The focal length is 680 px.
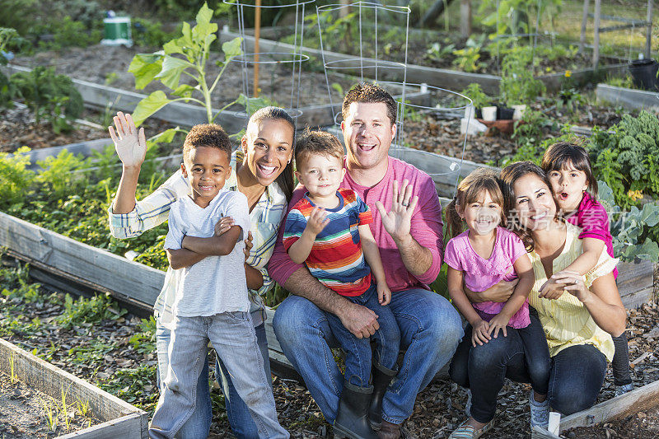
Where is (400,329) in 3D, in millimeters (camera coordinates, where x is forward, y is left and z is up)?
(2799, -293, -455)

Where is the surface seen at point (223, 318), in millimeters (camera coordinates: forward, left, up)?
(2574, 401, -374)

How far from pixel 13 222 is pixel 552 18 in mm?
7403

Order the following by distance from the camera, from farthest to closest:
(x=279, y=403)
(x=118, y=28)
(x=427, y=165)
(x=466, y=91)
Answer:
1. (x=118, y=28)
2. (x=466, y=91)
3. (x=427, y=165)
4. (x=279, y=403)

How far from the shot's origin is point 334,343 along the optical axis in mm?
2848

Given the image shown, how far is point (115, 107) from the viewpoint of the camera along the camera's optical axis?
276 inches

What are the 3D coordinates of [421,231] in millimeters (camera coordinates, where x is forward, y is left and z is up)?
(2904, -393, -49)

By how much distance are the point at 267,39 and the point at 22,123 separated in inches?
166

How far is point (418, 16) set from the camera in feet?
38.5

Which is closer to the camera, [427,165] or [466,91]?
[427,165]

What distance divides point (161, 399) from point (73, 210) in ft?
8.07

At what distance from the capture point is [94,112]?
7.31 metres

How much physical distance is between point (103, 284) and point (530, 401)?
8.10 ft

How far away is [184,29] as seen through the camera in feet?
14.5

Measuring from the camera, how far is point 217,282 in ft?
8.38

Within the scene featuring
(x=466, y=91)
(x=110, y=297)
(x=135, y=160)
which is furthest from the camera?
(x=466, y=91)

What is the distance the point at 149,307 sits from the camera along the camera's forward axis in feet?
12.2

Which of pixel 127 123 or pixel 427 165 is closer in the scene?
pixel 127 123

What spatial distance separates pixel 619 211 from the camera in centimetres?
388

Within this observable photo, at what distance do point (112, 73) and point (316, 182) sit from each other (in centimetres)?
627

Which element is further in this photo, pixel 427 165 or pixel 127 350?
pixel 427 165

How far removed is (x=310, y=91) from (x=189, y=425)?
5.35m

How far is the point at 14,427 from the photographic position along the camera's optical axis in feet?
8.93
